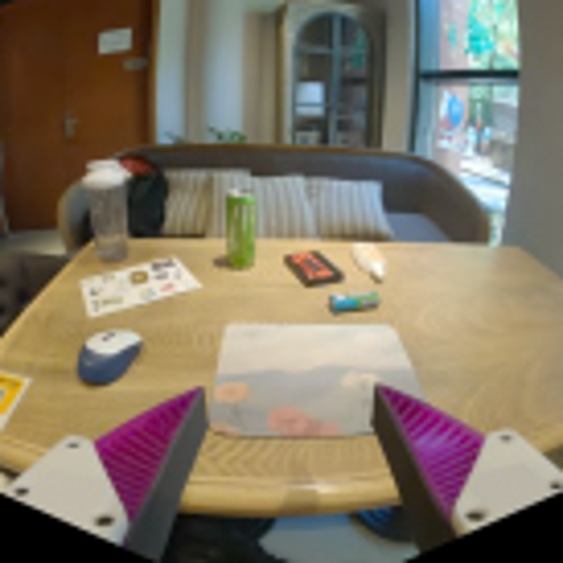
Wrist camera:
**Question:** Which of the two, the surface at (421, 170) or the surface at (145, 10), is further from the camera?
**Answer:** surface at (145, 10)

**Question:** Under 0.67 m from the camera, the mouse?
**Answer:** yes

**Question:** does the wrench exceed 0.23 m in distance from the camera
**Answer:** not in frame

